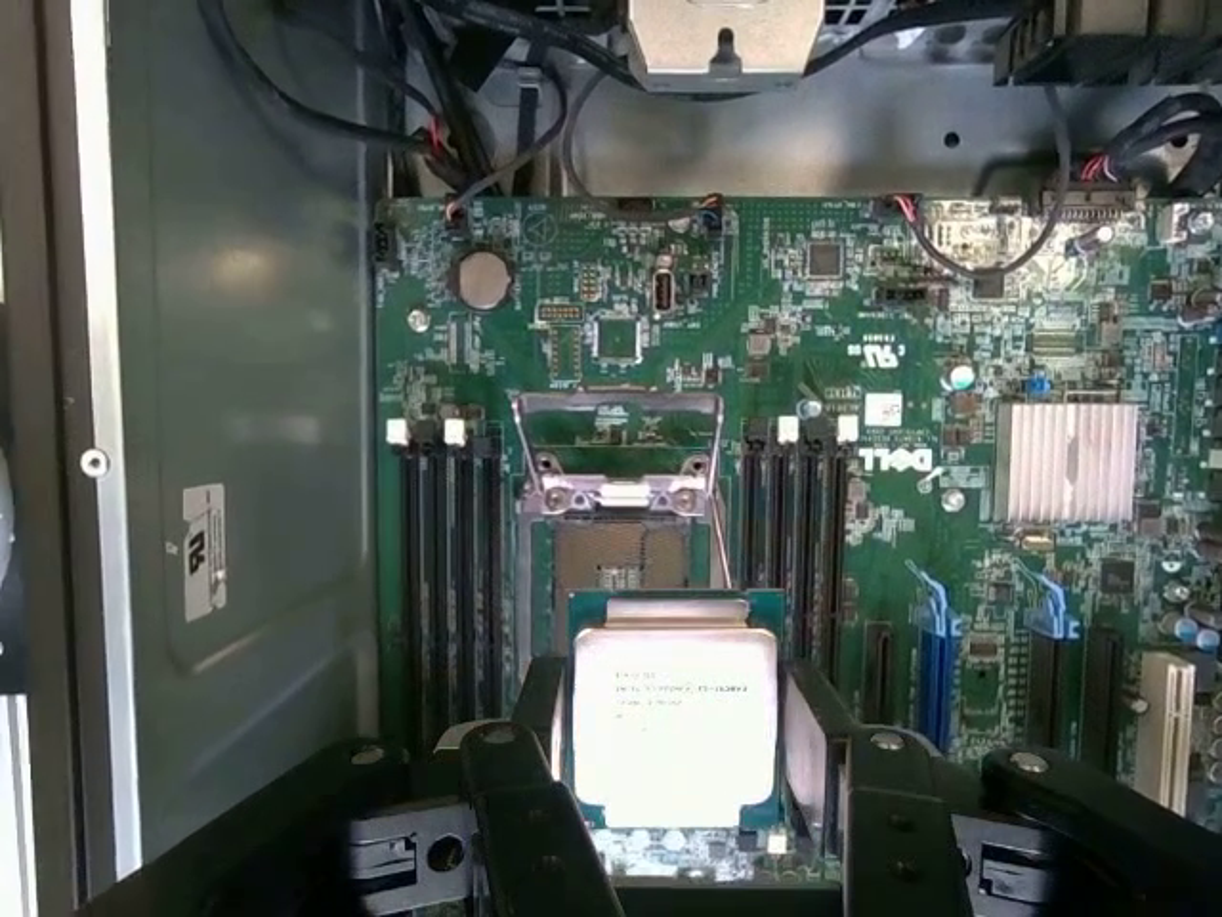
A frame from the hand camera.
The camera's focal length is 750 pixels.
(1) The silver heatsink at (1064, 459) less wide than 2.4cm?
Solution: No
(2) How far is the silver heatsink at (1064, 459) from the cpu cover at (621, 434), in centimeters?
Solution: 15.3
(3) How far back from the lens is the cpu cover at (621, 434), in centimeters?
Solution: 27.4
